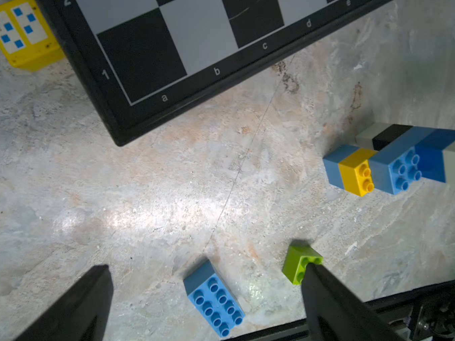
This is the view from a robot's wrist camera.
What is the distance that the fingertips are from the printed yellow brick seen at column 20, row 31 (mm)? Estimated at 155 millimeters.
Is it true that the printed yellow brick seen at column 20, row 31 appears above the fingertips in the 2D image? Yes.
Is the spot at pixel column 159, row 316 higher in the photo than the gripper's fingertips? No.
